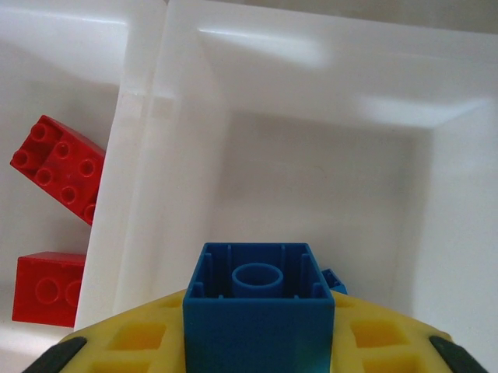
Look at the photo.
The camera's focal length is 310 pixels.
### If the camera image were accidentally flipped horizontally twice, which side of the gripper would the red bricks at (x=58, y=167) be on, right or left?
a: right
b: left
b: left

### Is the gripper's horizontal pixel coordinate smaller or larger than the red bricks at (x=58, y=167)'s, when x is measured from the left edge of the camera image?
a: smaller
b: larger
b: larger

